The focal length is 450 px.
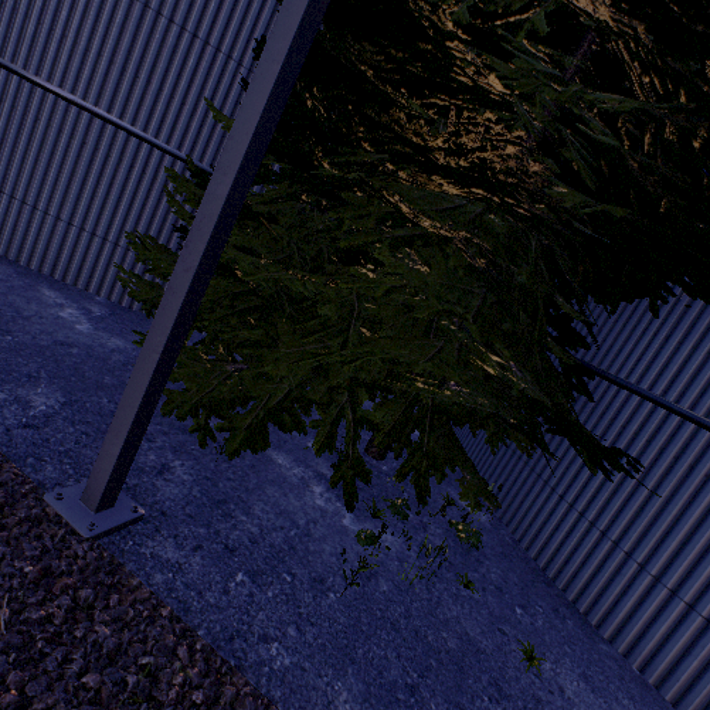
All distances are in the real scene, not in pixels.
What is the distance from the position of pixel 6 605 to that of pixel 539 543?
6.26 m

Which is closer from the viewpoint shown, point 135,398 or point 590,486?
point 135,398

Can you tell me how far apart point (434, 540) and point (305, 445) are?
213cm

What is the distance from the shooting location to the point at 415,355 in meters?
4.87

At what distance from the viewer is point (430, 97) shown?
5825 mm

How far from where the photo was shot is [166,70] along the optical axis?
7.29 meters

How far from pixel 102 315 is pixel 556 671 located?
768cm

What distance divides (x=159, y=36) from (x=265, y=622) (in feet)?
27.1

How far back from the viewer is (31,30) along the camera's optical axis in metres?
6.96

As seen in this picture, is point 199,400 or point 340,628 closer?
point 340,628

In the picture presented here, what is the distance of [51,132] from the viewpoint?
23.9ft

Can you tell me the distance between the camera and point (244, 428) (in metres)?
4.73

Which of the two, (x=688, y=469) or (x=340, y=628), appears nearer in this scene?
(x=340, y=628)

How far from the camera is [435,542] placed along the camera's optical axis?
5.61 meters

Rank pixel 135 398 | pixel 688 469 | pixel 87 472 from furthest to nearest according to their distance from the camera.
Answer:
pixel 688 469 > pixel 87 472 > pixel 135 398

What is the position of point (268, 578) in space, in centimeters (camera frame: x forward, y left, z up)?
(372, 71, -185)

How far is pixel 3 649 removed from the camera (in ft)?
7.22

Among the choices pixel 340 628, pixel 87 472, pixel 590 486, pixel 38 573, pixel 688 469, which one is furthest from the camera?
pixel 590 486

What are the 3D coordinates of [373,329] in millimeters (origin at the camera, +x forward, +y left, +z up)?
(5302, -218, 293)

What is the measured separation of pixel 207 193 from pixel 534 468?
20.6 feet

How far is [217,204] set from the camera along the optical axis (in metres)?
2.95

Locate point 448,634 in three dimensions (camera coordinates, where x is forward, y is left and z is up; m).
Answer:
(4.13, -0.86, -2.58)

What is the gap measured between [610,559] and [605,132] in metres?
4.92
